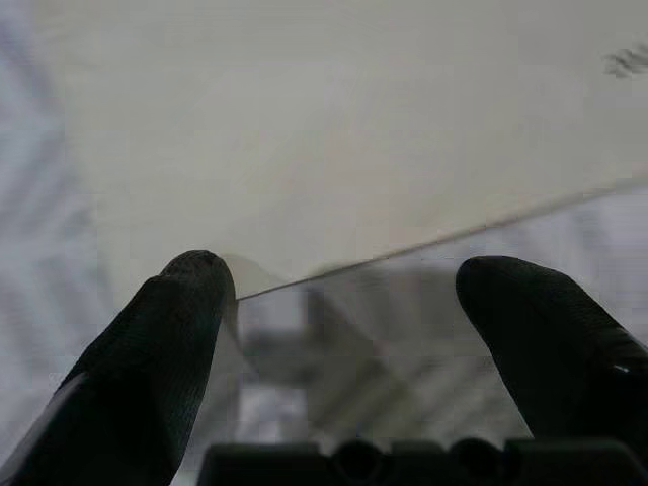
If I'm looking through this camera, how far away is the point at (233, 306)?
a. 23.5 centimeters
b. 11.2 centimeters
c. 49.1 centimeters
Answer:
b.
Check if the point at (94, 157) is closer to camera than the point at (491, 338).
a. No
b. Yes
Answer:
a.
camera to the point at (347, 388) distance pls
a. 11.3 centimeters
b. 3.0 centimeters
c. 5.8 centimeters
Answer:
a.
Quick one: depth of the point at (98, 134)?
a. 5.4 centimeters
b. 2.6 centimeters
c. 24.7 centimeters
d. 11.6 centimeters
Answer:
d.
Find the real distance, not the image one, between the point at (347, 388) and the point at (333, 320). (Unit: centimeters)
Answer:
1.9 centimeters
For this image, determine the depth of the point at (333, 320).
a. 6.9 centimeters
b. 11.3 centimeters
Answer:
b.
